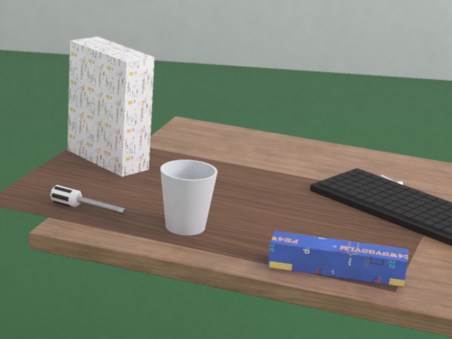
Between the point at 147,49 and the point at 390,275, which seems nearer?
the point at 390,275

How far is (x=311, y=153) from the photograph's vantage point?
210.4 cm

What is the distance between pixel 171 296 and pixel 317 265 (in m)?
1.455

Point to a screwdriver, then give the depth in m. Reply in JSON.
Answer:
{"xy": [76, 198], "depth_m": 1.775}

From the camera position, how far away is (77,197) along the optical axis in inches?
69.94

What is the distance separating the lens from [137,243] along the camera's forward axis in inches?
66.11

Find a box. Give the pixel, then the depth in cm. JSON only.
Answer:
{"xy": [338, 258], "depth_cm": 160.6}

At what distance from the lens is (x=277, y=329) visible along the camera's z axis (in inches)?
114.14

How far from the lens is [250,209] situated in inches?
72.03

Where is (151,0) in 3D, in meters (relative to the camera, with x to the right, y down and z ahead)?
(-0.337, -0.764, 5.118)

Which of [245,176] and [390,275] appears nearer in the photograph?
[390,275]

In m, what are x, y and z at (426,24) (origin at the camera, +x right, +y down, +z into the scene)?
(0.912, -0.661, 5.158)

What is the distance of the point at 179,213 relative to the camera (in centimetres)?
170.0

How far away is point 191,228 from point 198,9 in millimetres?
3517

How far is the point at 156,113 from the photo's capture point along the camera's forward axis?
4.486m

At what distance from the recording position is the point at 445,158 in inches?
166.35

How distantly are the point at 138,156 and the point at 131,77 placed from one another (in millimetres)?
146

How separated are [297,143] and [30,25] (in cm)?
323.2

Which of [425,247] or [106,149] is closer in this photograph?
[425,247]
